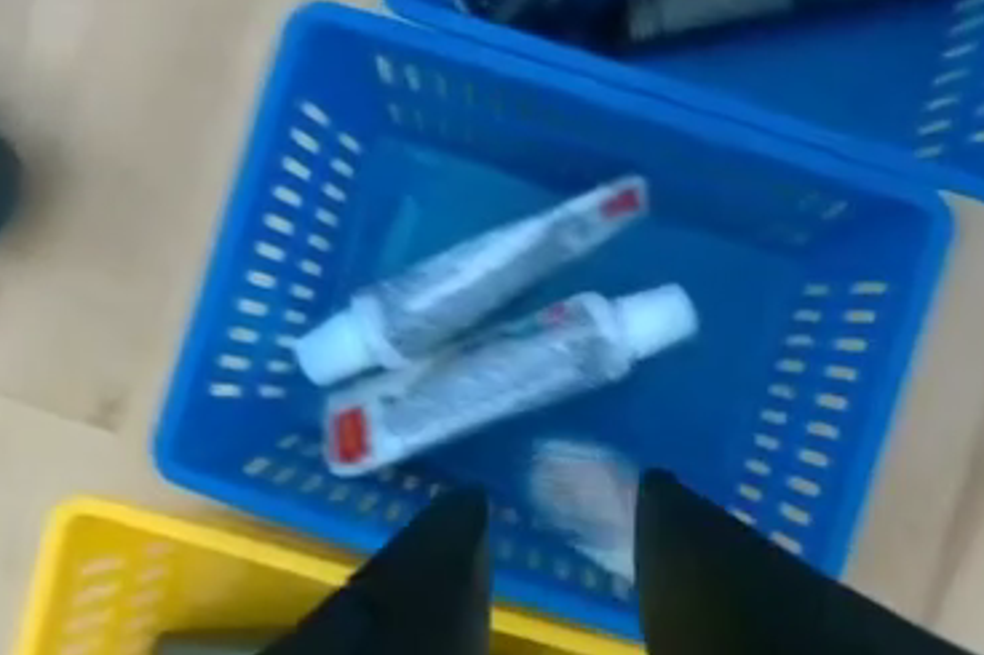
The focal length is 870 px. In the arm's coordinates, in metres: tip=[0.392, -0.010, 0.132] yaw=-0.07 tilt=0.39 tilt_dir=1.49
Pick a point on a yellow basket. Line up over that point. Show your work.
Yellow basket: pixel (143, 573)
Where the gripper would land: (512, 443)
Gap right in the image: about -0.098 m
Gap up in the image: about -0.033 m
Image right, in the arm's axes = (cos(yaw), sin(yaw)) = (cos(-0.07), sin(-0.07)) = (0.998, -0.070)
Image up, in the arm's axes = (-sin(yaw), cos(yaw)) = (0.070, 0.998)
Move = gap right * image right + gap up * image up = -0.098 * (0.998, -0.070) + (-0.033) * (0.070, 0.998) = (-0.100, -0.026) m
New position = tip + move = (0.392, -0.010) + (-0.100, -0.026) = (0.292, -0.036) m
Length of the move = sqrt((-0.100)^2 + (-0.026)^2) = 0.103 m
Already lined up (within 0.02 m)? 0.103 >= 0.02, so no
